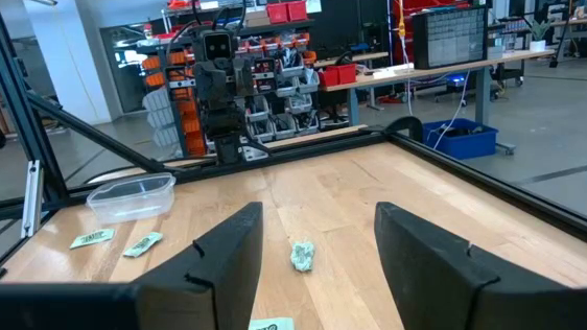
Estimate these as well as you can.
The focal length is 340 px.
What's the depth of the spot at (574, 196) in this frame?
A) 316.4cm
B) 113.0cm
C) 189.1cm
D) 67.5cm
C
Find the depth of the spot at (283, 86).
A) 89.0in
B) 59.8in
A
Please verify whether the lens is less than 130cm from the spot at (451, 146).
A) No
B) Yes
A
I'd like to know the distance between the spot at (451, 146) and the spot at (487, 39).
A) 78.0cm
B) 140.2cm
A
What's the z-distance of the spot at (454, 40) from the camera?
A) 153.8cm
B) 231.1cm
B
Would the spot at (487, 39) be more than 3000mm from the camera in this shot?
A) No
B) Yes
A
